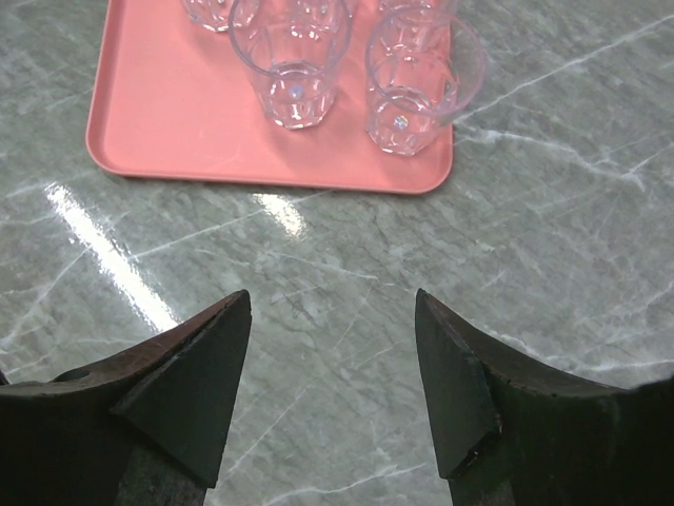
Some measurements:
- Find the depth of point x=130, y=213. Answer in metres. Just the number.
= 0.342
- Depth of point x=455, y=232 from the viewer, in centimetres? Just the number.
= 35.8
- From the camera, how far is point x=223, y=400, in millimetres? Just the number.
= 118
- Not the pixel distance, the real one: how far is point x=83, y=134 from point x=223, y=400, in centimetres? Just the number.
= 33.2
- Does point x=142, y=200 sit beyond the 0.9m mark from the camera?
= nope
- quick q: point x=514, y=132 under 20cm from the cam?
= nope
